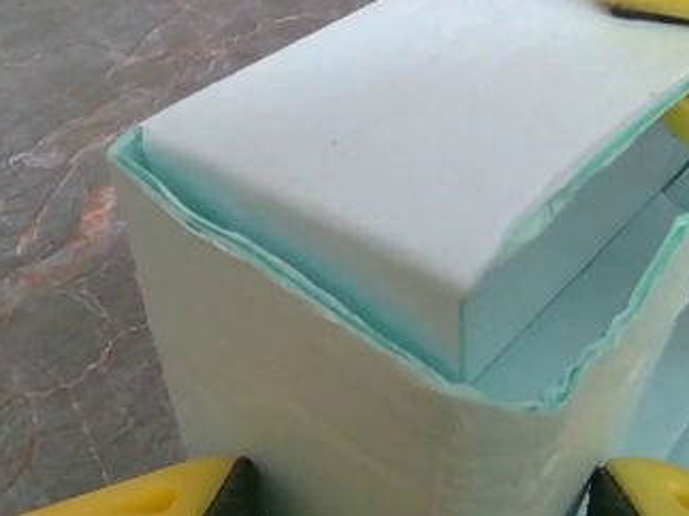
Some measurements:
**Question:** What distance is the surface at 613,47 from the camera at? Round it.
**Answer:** 0.08 m

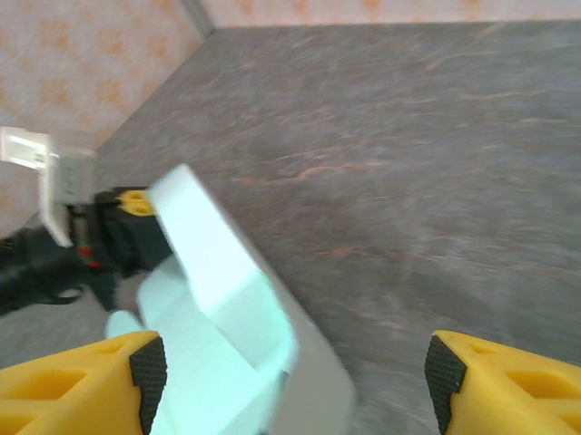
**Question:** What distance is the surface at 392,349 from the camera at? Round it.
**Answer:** 0.26 m

